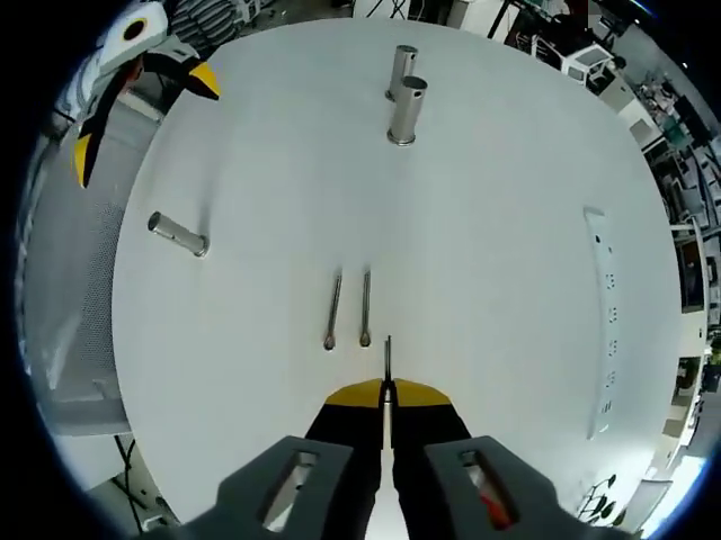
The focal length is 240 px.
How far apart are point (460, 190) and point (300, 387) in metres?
0.200

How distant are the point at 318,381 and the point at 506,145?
286mm

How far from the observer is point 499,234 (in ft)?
0.594

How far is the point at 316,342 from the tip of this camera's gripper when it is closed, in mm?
57

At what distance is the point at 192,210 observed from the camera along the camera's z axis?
16.7 cm

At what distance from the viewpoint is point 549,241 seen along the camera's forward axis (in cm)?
18.5

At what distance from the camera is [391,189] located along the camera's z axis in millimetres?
181

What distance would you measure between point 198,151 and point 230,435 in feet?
0.917

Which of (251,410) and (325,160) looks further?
(325,160)

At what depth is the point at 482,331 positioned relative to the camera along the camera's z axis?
0.546ft

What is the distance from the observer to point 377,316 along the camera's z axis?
163 millimetres

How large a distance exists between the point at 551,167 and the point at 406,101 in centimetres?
19.6

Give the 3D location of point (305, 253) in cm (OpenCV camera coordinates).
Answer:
(-5.0, -1.6, 16.7)

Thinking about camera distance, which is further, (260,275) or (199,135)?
(199,135)

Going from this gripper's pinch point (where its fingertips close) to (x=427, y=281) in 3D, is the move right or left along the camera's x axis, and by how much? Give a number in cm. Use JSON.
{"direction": "right", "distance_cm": 3.4}

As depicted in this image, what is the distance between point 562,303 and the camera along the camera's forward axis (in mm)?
176

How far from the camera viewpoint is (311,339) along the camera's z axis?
157 millimetres

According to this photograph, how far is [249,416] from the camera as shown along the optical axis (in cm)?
14.2

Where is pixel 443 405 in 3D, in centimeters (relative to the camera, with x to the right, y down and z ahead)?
(2.6, 4.9, 7.8)

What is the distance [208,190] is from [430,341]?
23.0 centimetres

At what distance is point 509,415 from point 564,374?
0.247ft

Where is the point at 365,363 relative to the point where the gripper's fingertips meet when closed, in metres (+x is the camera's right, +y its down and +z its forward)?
(-0.011, -0.001, 0.032)

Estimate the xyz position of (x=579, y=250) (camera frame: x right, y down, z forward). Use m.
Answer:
(0.222, -0.027, 0.188)

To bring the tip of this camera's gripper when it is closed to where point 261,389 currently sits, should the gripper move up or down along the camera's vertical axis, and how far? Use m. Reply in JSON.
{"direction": "down", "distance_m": 0.023}

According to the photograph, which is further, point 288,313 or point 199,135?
point 199,135
